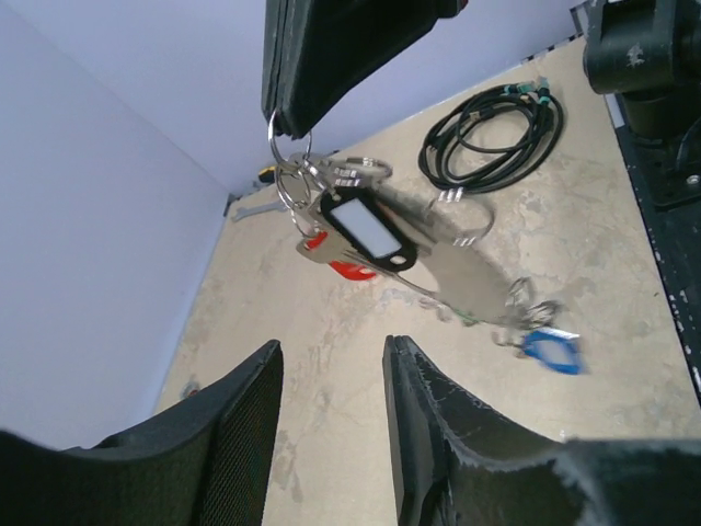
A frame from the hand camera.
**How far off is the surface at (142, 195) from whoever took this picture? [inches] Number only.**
34.2

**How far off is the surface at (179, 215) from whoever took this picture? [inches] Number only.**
36.4

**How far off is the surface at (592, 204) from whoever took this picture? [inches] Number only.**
18.5

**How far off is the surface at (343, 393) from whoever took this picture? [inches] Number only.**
20.8

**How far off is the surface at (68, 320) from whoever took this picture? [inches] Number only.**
27.8

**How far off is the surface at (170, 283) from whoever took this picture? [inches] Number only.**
34.1

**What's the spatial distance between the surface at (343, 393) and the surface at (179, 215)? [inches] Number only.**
22.3

